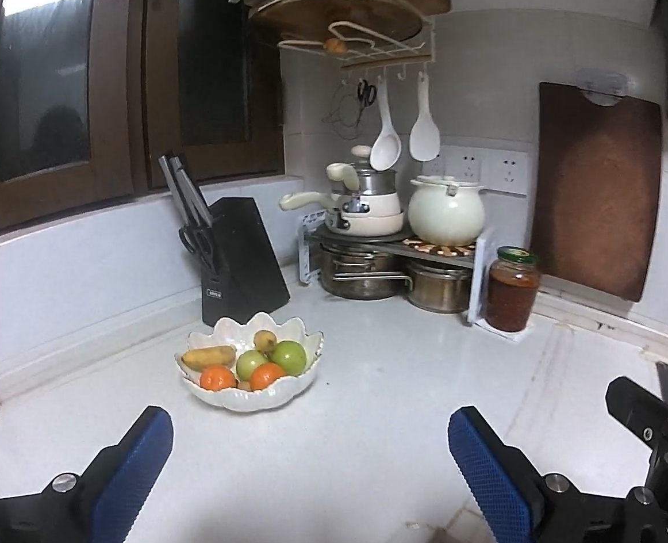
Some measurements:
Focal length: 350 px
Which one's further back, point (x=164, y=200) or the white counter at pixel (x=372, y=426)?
point (x=164, y=200)

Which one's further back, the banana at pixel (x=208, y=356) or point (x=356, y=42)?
point (x=356, y=42)

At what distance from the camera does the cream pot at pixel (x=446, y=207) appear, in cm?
63.5

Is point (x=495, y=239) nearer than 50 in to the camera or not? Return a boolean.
True

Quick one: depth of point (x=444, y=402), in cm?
43.2

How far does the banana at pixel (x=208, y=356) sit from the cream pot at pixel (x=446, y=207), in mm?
486

